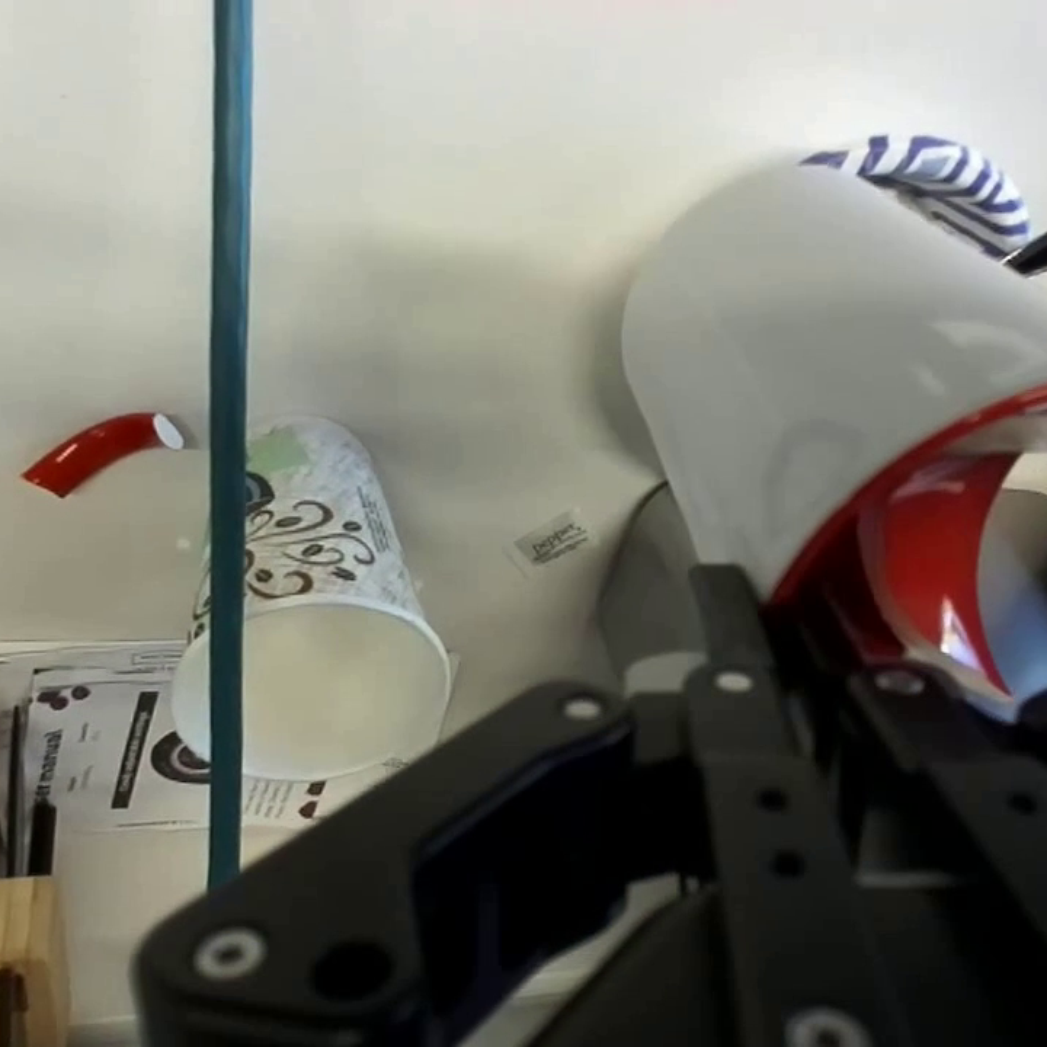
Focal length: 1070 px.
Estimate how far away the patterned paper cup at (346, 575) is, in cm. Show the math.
Physical size ≈ 12.7 cm
Edge pixels: (346, 429), (346, 772)
Apparent size = 772 - 429 = 343 px
Distance = focal length × physical size / apparent size = 1070 × 12.7 / 343 = 39.6 cm
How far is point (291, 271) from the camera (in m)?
0.364
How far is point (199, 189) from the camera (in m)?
0.337
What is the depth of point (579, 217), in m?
0.375
